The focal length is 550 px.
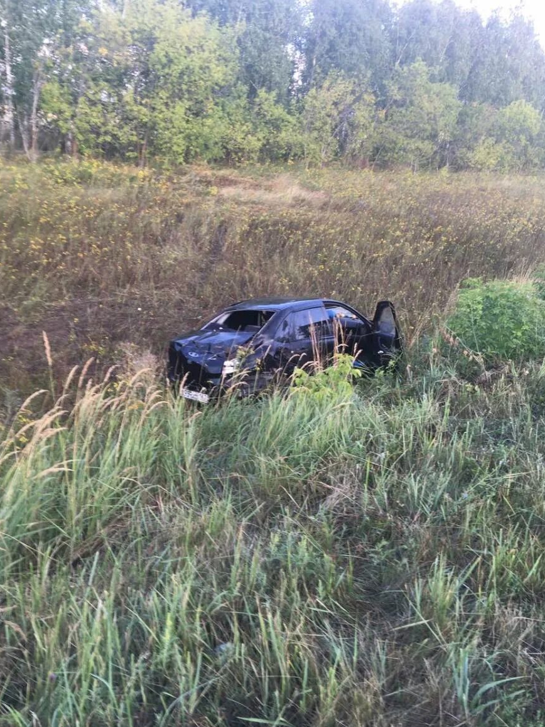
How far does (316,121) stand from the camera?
91.4 feet

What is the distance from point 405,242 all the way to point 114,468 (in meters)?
11.5

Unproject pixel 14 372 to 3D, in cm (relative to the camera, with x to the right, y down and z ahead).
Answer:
(-346, 12, 741)

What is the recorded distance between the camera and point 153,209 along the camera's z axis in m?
13.9

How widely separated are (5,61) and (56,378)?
680 inches

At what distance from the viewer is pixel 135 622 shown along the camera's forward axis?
8.14 feet

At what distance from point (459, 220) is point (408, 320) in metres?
6.96

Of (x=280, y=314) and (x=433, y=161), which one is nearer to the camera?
(x=280, y=314)

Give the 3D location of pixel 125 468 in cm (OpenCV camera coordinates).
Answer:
(-97, 69, 365)

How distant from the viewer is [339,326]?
674cm

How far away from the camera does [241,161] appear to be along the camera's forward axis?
2460 centimetres

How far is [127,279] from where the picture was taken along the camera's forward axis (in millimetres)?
11487

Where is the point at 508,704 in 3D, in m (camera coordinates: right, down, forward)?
(0.94, 1.36, 2.21)

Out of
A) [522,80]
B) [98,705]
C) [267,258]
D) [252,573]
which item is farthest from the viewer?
[522,80]

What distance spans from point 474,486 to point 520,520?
0.37m

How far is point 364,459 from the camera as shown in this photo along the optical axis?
4109 millimetres

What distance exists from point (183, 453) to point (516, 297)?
5.48 metres

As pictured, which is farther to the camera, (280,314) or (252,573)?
(280,314)

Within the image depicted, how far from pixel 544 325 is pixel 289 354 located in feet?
11.6

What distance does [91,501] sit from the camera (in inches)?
131

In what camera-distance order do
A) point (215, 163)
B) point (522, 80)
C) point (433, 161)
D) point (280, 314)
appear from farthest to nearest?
1. point (522, 80)
2. point (433, 161)
3. point (215, 163)
4. point (280, 314)

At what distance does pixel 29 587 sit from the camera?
2.65 meters

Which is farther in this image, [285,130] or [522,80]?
[522,80]
